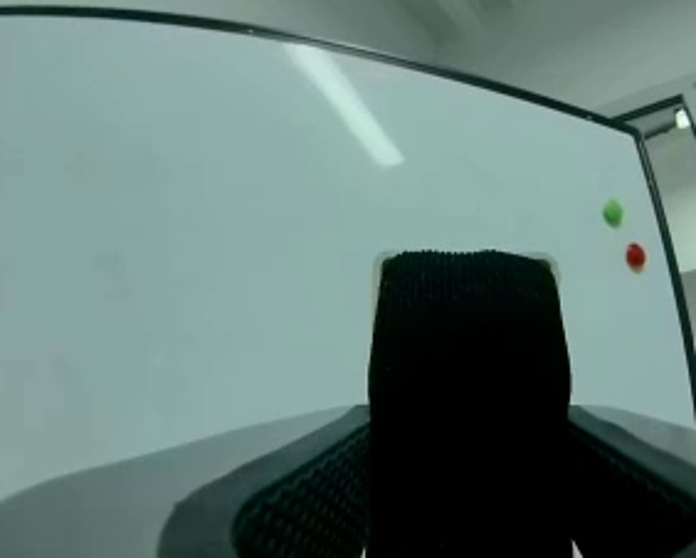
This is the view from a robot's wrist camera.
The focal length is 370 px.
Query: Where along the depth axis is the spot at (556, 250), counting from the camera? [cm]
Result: roughly 34.4 cm
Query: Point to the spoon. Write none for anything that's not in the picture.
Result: none
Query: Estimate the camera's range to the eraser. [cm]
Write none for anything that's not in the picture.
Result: roughly 8.3 cm
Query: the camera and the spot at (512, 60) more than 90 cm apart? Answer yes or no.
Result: yes
